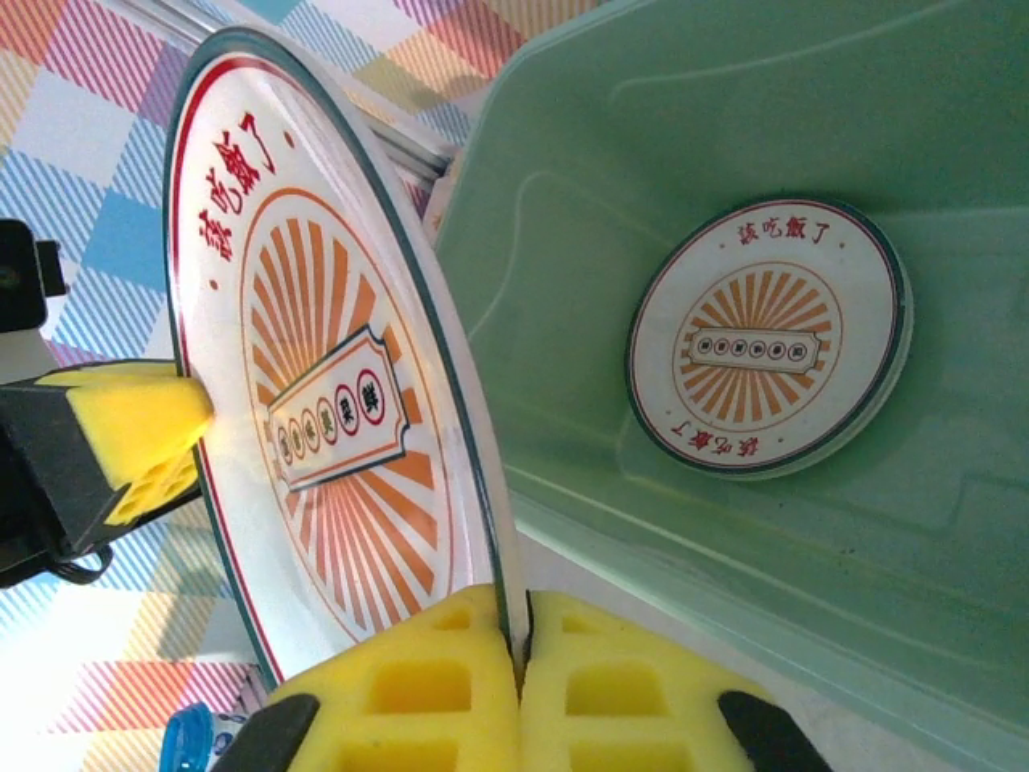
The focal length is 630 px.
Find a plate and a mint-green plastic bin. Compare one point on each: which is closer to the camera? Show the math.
Plate: pixel (769, 341), depth ≈ 38.6 cm
Mint-green plastic bin: pixel (870, 571), depth ≈ 32.5 cm
Comparison: 32.5 < 38.6
Answer: mint-green plastic bin
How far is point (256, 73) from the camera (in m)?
0.119
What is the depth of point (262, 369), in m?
0.182
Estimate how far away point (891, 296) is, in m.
0.329
